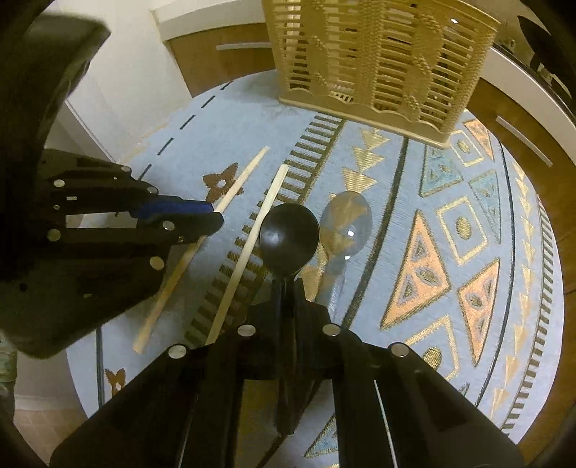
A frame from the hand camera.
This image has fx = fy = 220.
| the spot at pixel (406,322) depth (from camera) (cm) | 11.6 |
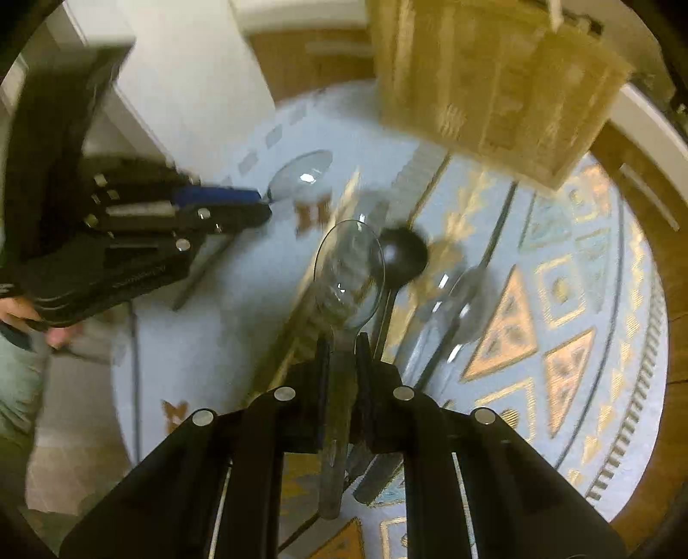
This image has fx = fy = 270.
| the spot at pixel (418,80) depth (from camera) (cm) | 14.4 |
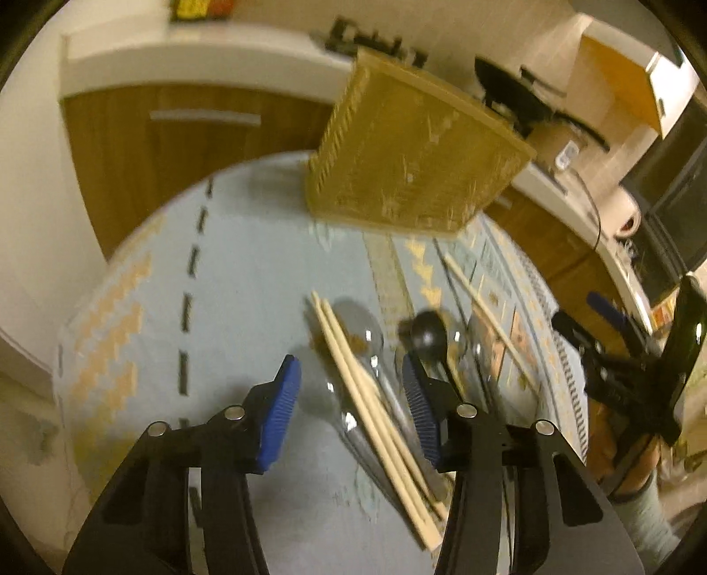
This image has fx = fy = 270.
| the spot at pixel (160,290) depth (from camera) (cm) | 15.0 |
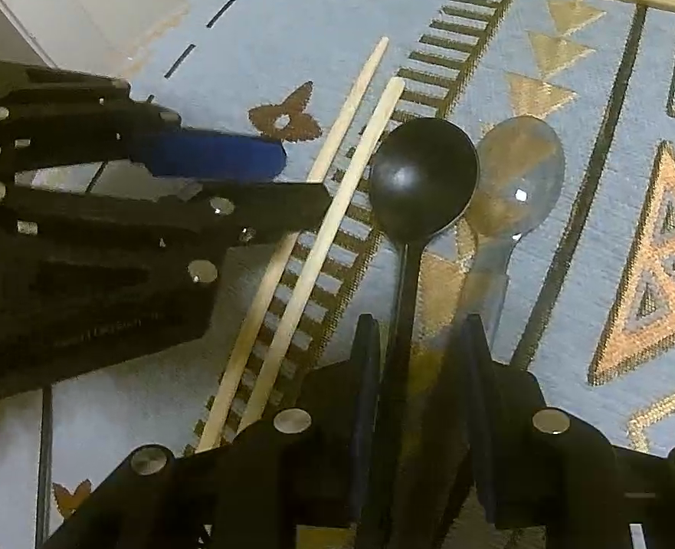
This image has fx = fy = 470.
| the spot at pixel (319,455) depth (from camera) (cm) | 7.9 |
